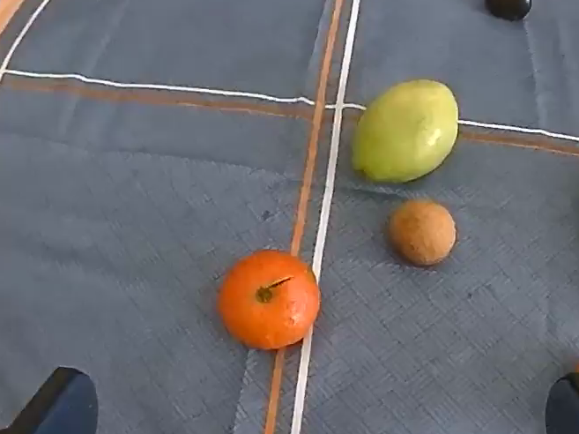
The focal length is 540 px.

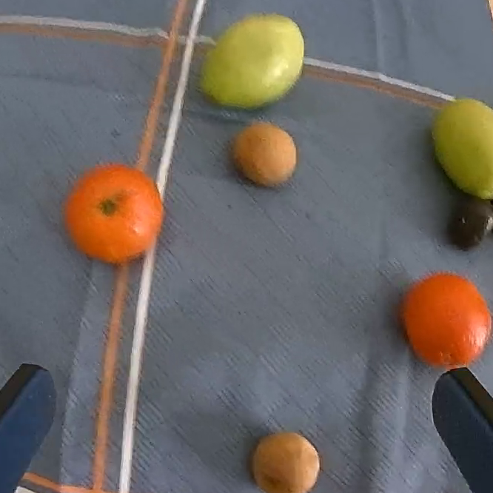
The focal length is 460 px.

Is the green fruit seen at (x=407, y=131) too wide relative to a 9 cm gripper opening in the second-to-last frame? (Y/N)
N

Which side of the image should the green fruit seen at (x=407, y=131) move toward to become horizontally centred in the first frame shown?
Left

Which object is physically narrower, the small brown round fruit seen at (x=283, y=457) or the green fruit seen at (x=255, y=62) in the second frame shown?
The small brown round fruit

